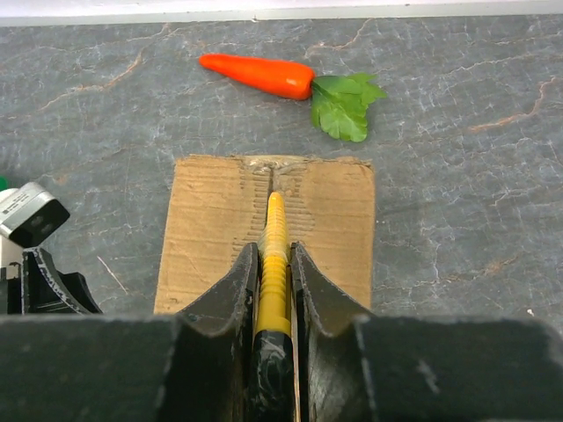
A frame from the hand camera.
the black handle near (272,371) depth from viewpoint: 0.08 m
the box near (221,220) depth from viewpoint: 0.25 m
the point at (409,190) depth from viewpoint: 0.41 m
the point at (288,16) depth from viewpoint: 0.50 m
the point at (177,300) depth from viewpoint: 0.24 m
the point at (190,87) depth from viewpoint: 0.50 m
